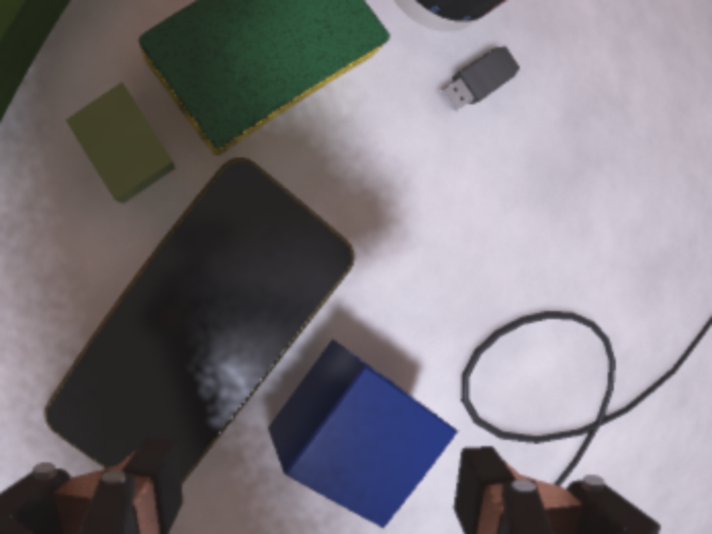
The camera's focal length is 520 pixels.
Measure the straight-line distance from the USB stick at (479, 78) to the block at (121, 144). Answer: ~16.3 centimeters
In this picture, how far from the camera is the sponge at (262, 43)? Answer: ~18.8 centimeters
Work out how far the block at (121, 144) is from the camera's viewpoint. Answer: ~18.0 centimeters
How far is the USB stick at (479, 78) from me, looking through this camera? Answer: ~23.3 centimeters
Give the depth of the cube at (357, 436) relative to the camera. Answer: ~18.3 centimeters
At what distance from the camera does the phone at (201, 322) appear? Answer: ~20.6 centimeters
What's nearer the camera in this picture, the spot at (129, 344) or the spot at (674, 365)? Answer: The spot at (129, 344)
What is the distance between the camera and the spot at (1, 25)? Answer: ~14.8 centimeters
